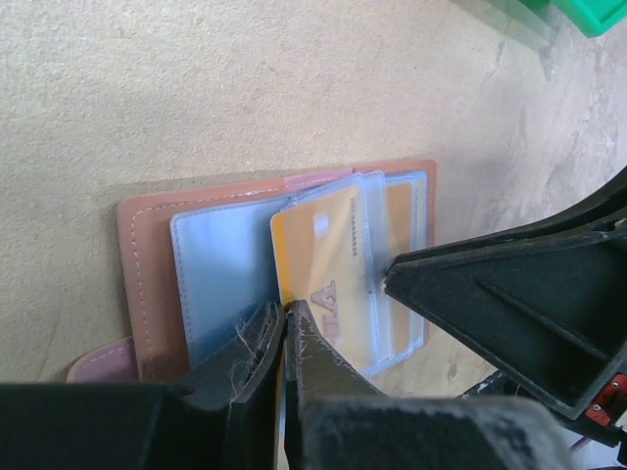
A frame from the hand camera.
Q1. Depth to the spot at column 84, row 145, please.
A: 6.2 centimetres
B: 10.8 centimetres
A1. B

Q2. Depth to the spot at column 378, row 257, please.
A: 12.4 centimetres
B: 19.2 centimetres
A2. B

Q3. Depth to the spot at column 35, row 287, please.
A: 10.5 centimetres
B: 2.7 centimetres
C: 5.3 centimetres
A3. A

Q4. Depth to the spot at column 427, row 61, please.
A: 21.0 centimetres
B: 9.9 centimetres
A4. A

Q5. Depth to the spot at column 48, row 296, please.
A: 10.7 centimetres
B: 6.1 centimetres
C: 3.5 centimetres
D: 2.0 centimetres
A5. A

